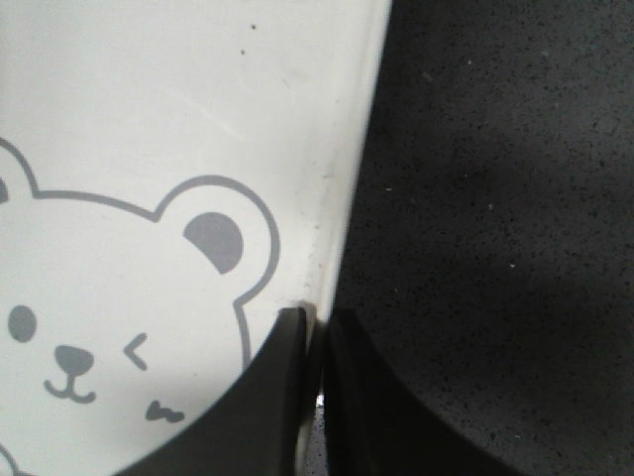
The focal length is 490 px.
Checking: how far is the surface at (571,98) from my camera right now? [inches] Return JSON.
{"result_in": 10.1}

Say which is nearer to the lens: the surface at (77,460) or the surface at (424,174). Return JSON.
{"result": "surface at (77,460)"}

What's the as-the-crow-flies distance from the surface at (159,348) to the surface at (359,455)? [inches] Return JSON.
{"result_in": 3.5}

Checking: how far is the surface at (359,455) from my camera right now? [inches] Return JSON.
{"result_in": 2.4}

